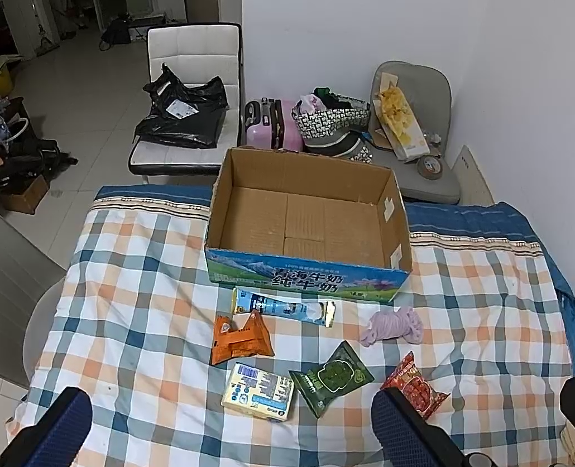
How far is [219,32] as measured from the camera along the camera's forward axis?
1.187m

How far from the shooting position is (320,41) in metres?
1.243

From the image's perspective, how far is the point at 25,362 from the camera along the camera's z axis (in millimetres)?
643

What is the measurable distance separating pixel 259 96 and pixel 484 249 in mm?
1136

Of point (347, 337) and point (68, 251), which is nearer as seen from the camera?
point (347, 337)

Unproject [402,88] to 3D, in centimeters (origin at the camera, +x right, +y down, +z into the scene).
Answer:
(50.3, -62.2, 131.6)

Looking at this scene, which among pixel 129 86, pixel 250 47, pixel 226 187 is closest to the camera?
pixel 226 187

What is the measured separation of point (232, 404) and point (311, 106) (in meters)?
1.166

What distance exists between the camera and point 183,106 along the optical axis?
4.227 feet

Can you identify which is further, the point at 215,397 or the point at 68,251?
the point at 68,251

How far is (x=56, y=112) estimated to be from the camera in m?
2.073

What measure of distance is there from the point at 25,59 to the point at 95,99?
1.941m

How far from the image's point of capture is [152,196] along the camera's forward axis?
692 millimetres

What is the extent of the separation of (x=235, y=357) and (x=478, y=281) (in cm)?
52.1

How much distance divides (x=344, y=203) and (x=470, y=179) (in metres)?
0.838

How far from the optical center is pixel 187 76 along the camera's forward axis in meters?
1.302

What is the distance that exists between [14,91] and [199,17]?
201.2cm

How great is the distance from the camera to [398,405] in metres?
0.100

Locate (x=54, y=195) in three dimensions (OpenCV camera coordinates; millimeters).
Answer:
(-1260, -261, 1579)

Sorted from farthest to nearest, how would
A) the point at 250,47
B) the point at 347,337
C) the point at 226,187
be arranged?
the point at 250,47 → the point at 226,187 → the point at 347,337

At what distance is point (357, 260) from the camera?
0.654m

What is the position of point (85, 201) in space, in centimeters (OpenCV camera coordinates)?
(-103.4, -20.2, 157.1)

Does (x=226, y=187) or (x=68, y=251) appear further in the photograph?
(x=68, y=251)
